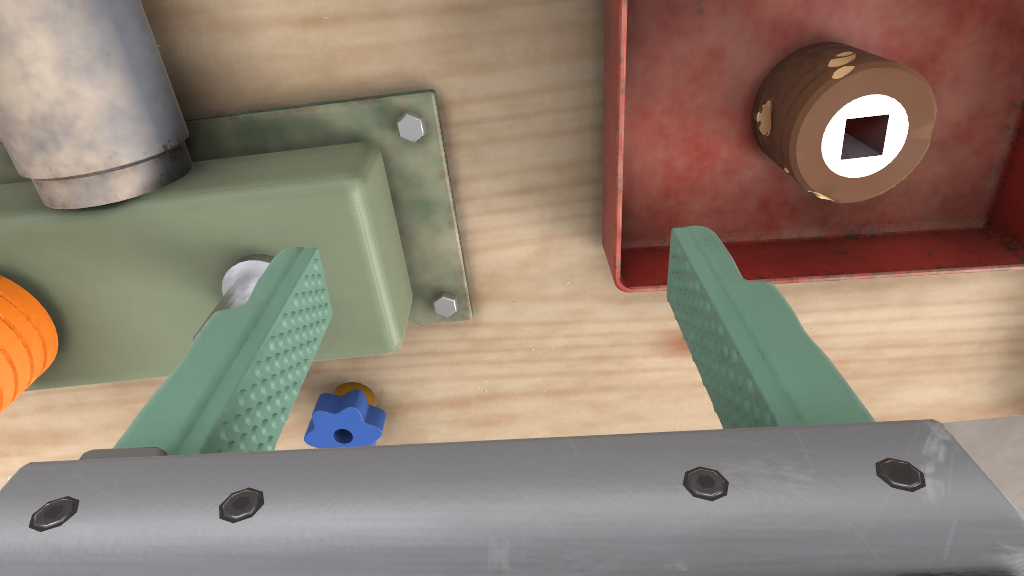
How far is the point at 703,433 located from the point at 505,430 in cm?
33.6

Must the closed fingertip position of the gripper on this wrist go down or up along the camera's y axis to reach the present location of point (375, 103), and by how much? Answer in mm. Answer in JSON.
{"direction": "up", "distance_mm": 80}

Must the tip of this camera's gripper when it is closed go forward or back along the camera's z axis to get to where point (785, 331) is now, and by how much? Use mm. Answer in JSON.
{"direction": "back", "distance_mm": 48}

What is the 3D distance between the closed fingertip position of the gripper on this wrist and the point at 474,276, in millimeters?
186

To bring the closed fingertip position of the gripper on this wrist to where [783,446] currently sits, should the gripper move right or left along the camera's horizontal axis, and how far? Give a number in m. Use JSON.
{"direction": "right", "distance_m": 0.035}

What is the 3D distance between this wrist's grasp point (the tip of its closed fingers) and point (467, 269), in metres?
0.18

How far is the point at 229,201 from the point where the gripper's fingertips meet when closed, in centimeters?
15.0

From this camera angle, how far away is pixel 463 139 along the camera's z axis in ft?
1.02

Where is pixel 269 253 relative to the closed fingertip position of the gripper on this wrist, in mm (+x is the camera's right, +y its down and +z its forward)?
(-98, -10, 108)

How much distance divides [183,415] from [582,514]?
0.231 ft

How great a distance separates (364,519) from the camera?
68 mm

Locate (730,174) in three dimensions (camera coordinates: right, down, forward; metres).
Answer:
(0.108, -0.056, 0.319)

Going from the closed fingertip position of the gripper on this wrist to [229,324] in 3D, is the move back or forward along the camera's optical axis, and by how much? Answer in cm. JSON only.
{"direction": "back", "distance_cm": 3.6}

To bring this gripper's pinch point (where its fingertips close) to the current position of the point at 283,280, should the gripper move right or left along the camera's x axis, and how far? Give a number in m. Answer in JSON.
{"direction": "left", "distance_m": 0.047}

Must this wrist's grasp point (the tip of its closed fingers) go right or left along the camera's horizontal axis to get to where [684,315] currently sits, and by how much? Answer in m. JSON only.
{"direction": "right", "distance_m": 0.043}

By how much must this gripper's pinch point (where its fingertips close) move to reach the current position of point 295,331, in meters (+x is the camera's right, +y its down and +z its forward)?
(-0.043, 0.014, -0.023)

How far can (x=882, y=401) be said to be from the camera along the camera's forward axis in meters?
0.40

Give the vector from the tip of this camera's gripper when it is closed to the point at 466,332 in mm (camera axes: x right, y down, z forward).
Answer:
(-22, 29, 203)

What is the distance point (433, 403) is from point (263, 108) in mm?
191

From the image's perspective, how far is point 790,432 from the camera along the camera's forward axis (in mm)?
76
